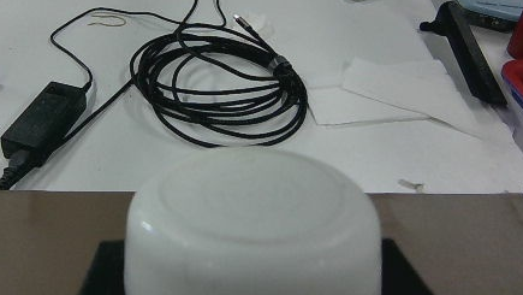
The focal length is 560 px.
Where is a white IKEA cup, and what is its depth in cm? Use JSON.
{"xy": [253, 246], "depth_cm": 11.3}
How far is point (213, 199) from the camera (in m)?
0.130
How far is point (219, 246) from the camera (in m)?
0.113
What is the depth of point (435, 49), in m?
0.804
